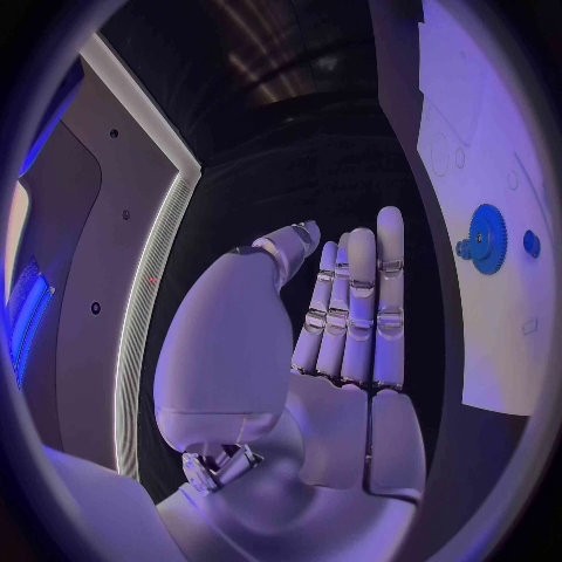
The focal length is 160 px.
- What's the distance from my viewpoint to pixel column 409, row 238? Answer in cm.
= 60
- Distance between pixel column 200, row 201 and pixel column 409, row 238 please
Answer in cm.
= 157
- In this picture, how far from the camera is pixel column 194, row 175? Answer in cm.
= 147
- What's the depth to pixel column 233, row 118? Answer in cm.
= 113
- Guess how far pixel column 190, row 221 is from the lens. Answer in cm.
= 126
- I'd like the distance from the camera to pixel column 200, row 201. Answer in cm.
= 128
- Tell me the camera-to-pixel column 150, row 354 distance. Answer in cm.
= 109
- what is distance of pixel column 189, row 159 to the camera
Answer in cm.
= 142
